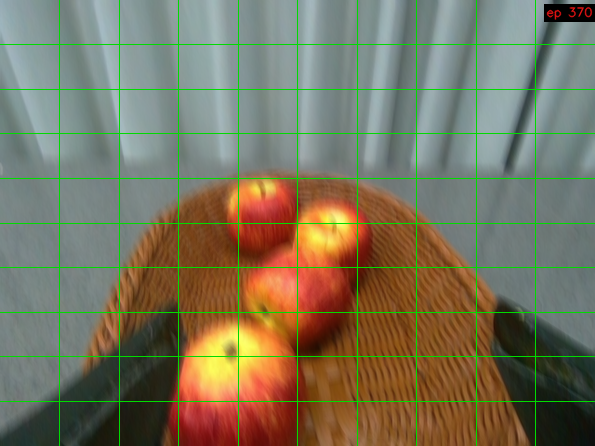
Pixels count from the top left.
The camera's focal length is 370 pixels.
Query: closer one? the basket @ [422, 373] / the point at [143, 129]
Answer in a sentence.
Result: That would be the basket @ [422, 373].
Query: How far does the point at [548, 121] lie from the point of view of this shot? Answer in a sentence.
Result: I'd say 596mm.
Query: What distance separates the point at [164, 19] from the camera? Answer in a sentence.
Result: It's roughly 556mm from the lens.
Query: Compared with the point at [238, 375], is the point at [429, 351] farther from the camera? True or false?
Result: True
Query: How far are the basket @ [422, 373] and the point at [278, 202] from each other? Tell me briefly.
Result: Close to 174mm.
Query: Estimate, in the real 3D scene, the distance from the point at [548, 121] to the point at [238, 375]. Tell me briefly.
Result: Close to 657mm.
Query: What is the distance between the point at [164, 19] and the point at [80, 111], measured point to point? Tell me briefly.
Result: About 209mm.
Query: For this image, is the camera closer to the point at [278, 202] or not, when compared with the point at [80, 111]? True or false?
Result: True
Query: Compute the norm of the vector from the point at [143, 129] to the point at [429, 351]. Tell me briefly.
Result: Straight line: 553mm.
